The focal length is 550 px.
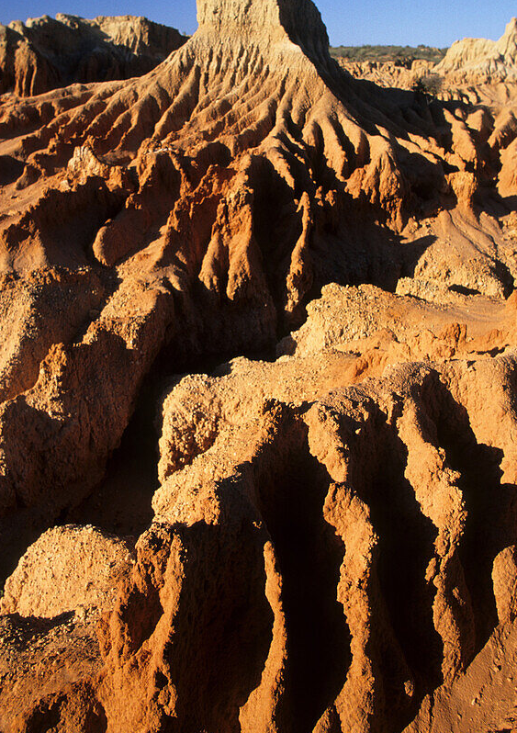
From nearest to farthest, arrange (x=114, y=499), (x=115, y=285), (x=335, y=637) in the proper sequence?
(x=335, y=637), (x=114, y=499), (x=115, y=285)

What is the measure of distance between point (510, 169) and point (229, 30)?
50.3ft

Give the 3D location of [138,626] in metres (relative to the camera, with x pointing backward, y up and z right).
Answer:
(-5.63, -2.56, -1.20)

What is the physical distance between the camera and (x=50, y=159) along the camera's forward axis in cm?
1957

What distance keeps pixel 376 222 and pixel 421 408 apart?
14984mm

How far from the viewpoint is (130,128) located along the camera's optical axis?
76.4 feet

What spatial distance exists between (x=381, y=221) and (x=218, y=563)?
17.9 metres

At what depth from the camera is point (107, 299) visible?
46.8 feet

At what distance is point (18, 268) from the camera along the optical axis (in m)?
13.9

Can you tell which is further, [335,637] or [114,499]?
[114,499]

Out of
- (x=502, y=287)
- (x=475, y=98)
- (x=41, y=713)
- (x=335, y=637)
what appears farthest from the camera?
(x=475, y=98)

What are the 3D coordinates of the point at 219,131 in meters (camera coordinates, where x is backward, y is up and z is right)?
(-22.91, 10.18, -1.71)

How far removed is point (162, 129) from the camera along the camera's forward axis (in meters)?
23.3

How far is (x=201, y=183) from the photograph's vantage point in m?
17.0

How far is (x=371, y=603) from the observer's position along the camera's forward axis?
6.38m

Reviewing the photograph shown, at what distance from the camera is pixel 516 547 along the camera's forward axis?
287 inches

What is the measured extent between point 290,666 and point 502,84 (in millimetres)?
49885

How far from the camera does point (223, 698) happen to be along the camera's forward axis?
5.99m

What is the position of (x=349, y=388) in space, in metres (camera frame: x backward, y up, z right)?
(-8.11, -0.29, 1.31)

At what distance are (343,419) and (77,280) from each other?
936 centimetres

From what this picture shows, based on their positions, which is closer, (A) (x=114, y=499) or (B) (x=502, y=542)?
(B) (x=502, y=542)

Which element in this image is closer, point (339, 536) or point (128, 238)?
point (339, 536)

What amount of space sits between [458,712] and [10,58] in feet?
121
